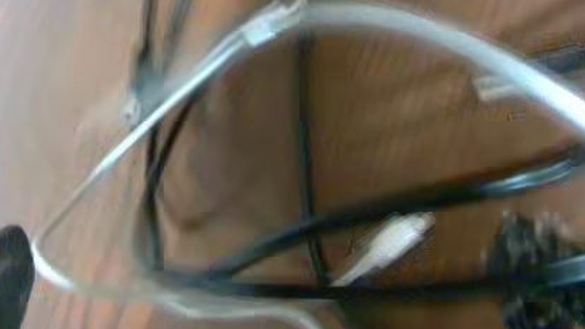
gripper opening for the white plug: 13mm
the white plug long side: 42mm
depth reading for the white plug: 158mm
